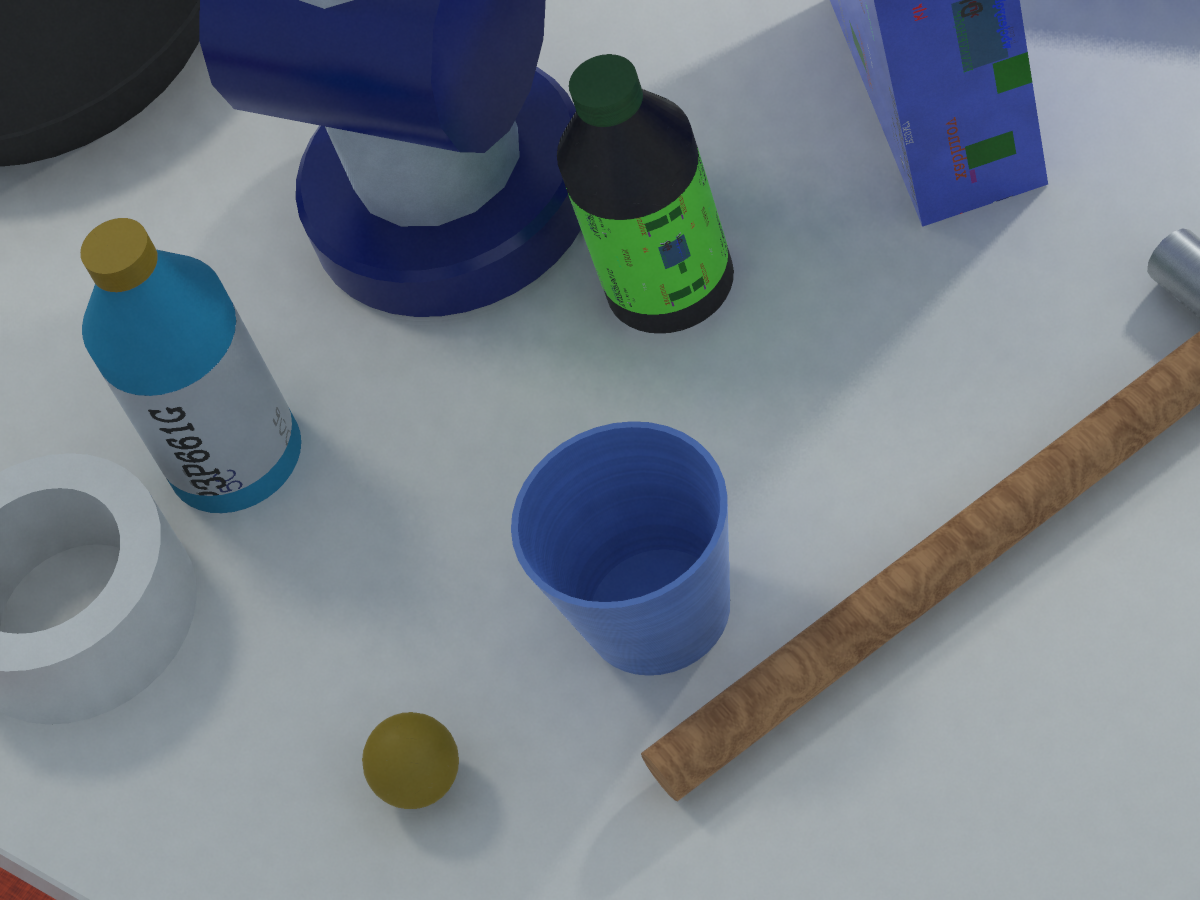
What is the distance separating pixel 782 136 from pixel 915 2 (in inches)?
7.02

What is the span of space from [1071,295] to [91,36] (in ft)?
1.814

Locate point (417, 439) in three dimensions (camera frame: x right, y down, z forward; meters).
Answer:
(-0.084, -0.005, 1.356)

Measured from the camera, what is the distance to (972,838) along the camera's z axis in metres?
1.181

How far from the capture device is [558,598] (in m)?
1.194

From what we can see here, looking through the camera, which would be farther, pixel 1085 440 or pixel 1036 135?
pixel 1036 135

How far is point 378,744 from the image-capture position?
1222 mm

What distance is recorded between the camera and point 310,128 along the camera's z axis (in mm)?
1482

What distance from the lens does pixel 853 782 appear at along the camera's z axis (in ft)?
3.959

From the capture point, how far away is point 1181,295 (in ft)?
4.223

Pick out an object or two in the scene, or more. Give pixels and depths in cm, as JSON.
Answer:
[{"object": "ball", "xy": [410, 760], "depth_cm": 121.5}]

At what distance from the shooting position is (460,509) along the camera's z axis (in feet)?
4.358

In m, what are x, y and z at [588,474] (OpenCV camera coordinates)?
(-0.005, 0.010, 1.250)

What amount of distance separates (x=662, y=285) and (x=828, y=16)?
0.658ft

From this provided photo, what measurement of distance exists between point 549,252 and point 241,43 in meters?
0.183

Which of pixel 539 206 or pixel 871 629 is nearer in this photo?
pixel 871 629

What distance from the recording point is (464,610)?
1.297m
